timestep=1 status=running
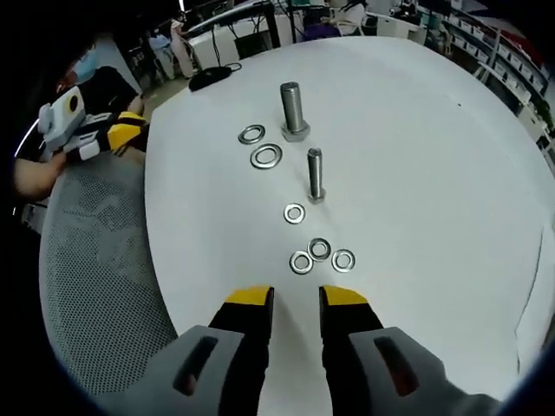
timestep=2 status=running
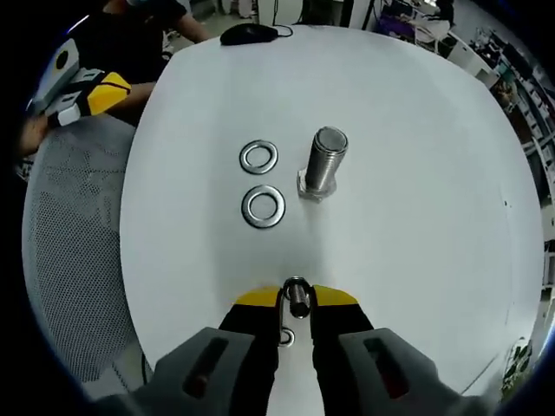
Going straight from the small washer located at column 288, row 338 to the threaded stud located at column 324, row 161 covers 14 cm.
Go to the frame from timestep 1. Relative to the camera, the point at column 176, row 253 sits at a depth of 16 cm.
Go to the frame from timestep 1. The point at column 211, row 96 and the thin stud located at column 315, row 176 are 32 cm apart.
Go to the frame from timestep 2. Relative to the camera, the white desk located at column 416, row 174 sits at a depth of 16 cm.
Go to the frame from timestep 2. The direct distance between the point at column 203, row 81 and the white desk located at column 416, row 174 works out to 31 cm.
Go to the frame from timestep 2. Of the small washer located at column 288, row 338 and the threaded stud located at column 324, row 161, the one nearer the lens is the threaded stud.
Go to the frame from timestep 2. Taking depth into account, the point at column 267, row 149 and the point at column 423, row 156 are 18 cm apart.
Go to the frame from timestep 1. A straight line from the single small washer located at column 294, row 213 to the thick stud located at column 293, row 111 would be 10 cm long.
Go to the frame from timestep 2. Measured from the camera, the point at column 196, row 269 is 14 cm away.
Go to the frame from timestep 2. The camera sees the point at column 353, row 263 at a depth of 14 cm.
